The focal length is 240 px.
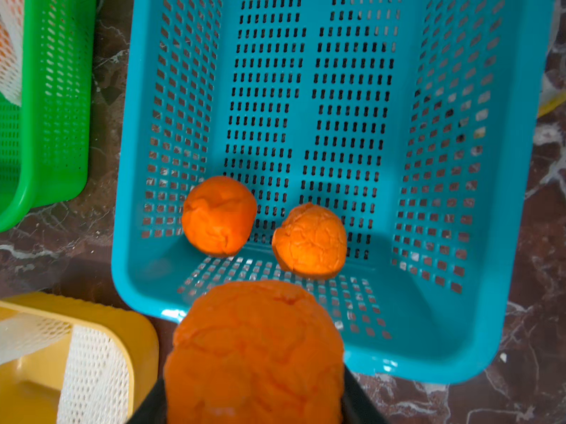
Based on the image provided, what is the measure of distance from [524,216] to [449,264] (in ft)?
0.442

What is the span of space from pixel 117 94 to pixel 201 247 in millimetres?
233

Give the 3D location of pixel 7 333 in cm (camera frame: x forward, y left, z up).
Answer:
(22.7, 30.4, -12.6)

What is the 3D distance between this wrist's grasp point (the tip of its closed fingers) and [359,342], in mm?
98

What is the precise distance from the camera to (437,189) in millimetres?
201

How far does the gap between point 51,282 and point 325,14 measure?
18.24 inches

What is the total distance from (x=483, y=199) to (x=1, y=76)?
1.586ft

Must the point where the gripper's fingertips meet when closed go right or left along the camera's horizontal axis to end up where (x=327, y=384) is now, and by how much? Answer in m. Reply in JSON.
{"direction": "right", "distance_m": 0.023}

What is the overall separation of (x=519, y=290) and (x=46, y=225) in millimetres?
551

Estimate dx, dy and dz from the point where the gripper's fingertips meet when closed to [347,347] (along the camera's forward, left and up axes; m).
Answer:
(0.067, -0.052, -0.031)

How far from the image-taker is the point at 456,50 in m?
0.199

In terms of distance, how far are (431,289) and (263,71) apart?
24.9 cm

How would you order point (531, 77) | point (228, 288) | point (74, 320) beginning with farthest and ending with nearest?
point (74, 320), point (531, 77), point (228, 288)

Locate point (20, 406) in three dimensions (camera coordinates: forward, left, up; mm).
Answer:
(268, 342, -237)

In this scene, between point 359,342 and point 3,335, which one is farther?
point 3,335

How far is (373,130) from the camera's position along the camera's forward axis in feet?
0.862

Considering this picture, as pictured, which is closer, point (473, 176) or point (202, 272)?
point (473, 176)

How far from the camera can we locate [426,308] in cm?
18.8

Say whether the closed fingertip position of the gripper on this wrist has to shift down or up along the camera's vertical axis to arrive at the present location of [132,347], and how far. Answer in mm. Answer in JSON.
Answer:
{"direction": "down", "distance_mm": 78}

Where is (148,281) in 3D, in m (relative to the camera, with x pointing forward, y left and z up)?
(0.184, 0.111, -0.053)

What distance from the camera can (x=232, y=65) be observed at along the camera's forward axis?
0.267m

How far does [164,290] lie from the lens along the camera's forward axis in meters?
0.182

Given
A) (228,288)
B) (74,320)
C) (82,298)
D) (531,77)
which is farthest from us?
(82,298)

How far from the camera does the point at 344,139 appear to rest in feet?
0.861

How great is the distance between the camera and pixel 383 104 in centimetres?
25.7

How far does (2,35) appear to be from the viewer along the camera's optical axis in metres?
0.239

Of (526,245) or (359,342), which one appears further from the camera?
(526,245)
